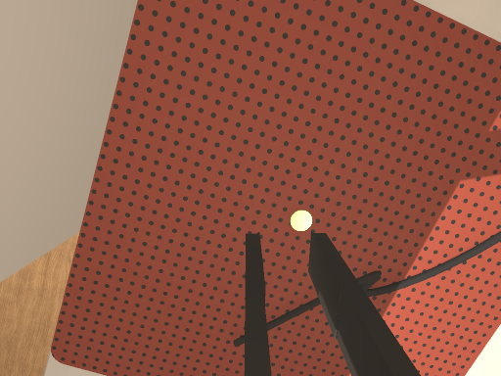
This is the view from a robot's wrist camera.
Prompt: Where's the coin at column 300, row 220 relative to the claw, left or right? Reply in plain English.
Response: Confirmed: right.

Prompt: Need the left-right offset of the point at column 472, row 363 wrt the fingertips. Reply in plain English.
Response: I'd say 21.3cm to the right.

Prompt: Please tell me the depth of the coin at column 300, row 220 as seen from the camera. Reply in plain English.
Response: It's 22.1cm away.

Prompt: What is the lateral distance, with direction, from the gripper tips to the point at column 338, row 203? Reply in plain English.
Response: It comes to 6.0cm to the right.

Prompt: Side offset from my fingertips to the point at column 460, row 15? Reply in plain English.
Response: About 14.2cm to the right, I think.

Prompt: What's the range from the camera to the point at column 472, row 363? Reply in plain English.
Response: The camera is 26.4cm from the point at column 472, row 363.

